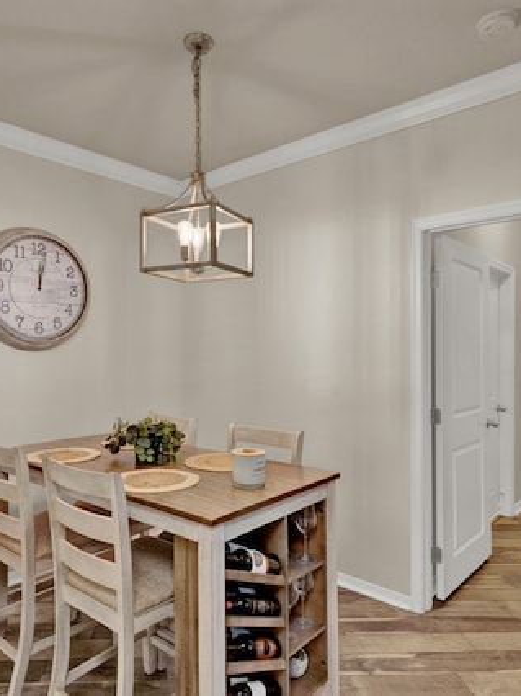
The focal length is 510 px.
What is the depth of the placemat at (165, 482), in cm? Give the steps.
Opposite edges: (123, 483), (199, 477)
Real span ≈ 28.5 cm
Apparent span = √((199 - 123)² + (483 - 477)²) = 76 px
Distance = focal length · real span / apparent span = 510 · 28.5 / 76 = 191.2 cm
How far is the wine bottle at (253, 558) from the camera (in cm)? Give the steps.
Opposite edges: (225, 554), (281, 564)
Real span ≈ 18.8 cm
Apparent span = √((281 - 225)² + (564 - 554)²) = 57 px
Distance = focal length · real span / apparent span = 510 · 18.8 / 57 = 168.2 cm
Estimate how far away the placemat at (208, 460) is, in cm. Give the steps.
Opposite edges: (184, 462), (232, 462)
Real span ≈ 20.6 cm
Apparent span = 232 - 184 = 48 px
Distance = focal length · real span / apparent span = 510 · 20.6 / 48 = 218.9 cm
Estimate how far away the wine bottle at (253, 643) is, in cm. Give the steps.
Opposite edges: (226, 645), (280, 645)
Real span ≈ 18.5 cm
Apparent span = 280 - 226 = 54 px
Distance = focal length · real span / apparent span = 510 · 18.5 / 54 = 174.7 cm
